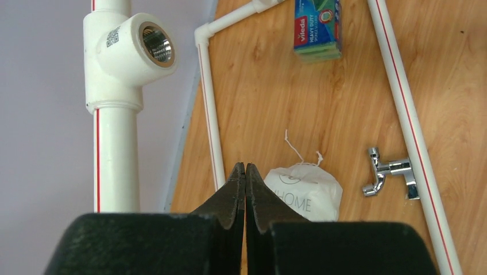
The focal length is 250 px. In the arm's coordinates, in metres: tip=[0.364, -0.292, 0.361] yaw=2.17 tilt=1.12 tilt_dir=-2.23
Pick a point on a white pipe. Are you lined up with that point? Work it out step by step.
White pipe: at (445, 252)
Going straight down, the gripper lands at: (348, 173)
Error right in the image ≈ 0.130 m
Error up in the image ≈ -0.113 m
Image right, in the arm's axes = (cos(yaw), sin(yaw)) = (cos(2.17), sin(2.17)) = (-0.564, 0.826)
Image up, in the arm's axes = (-sin(yaw), cos(yaw)) = (-0.826, -0.564)
Move = error right × image right + error up × image up = 0.130 × (-0.564, 0.826) + (-0.113) × (-0.826, -0.564) = (0.020, 0.171) m
Target = tip + move = (0.364, -0.292) + (0.020, 0.171) = (0.384, -0.121) m
Length of the move = √(0.020² + 0.171²) = 0.172 m
Lined up (within 0.02 m)? 0.172 ≥ 0.02, so no
